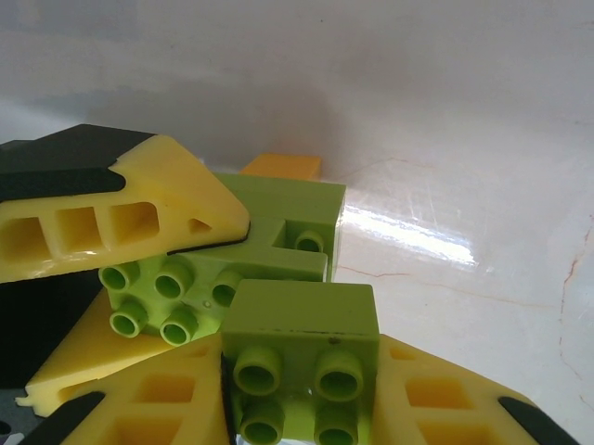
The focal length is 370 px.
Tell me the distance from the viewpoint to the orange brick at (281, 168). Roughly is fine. 0.17 m
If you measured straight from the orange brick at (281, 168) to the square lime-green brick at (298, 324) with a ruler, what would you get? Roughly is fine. 0.11 m
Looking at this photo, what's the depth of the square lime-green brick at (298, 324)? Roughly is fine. 0.07 m
